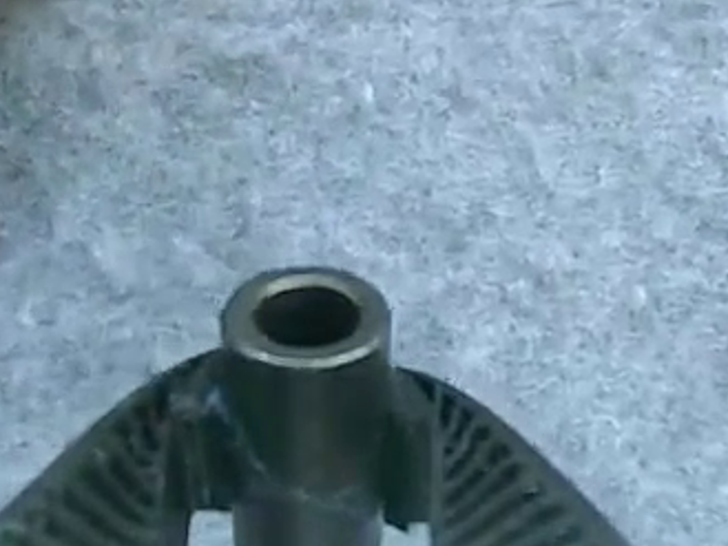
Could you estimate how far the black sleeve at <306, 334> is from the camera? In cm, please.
11.5 centimetres.
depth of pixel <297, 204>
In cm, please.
18.7 centimetres.
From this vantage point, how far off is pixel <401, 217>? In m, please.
0.185 metres.
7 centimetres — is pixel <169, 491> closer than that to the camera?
No.
